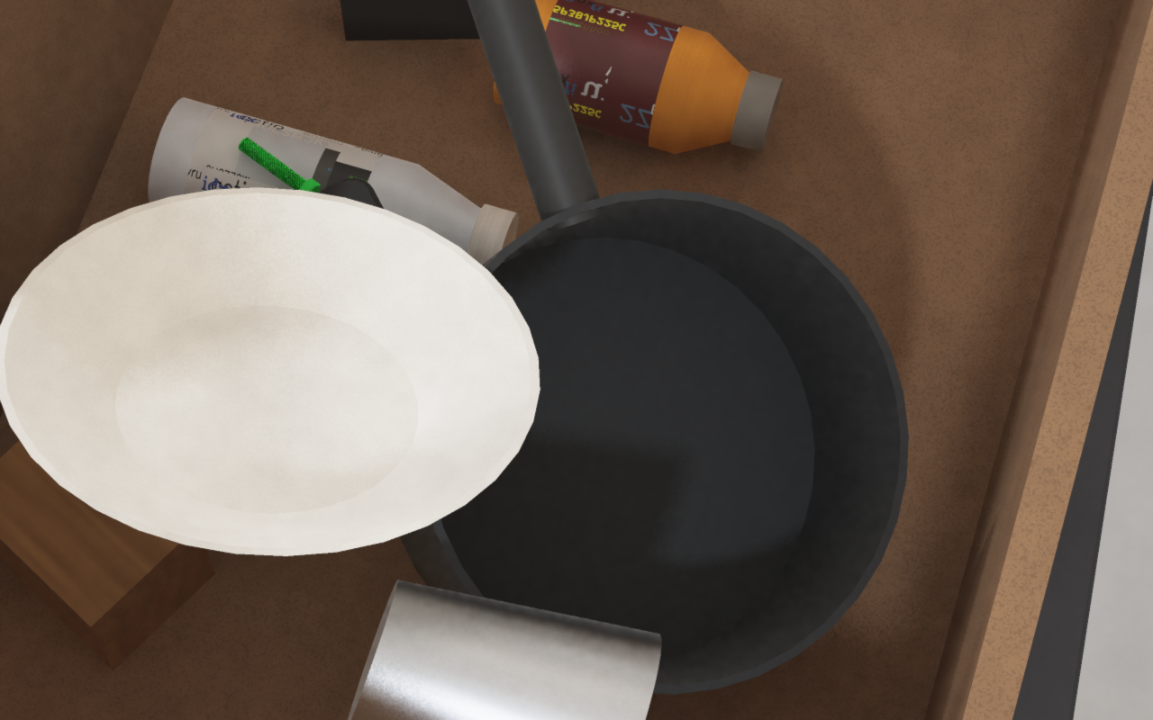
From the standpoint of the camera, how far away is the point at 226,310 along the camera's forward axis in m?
0.950

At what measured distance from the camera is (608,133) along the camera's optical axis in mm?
1133

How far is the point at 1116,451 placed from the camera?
1.882 m

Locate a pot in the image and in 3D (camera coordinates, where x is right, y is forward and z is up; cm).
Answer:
(676, 411), at (3.7, 105.5, -1.9)

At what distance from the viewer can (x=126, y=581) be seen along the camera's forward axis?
1022mm

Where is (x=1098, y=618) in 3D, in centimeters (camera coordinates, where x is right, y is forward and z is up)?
(33.6, 183.8, -16.7)

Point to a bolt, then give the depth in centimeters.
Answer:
[277,166], 109.0 centimeters

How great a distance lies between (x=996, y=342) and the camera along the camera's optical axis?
1.121 m

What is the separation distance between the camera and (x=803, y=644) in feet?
3.163

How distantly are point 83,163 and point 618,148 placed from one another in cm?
21.3

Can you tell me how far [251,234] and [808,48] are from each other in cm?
30.4

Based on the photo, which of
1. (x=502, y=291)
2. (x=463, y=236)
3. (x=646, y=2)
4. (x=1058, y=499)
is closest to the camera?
(x=1058, y=499)

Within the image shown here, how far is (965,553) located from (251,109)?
0.337 meters

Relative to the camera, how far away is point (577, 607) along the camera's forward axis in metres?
1.041

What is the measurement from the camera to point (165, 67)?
1163 mm

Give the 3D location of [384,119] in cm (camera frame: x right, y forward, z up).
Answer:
(-7.8, 115.5, 9.7)

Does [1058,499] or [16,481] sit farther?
[16,481]

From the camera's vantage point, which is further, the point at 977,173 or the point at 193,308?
the point at 977,173

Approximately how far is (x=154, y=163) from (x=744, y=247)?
0.242 metres
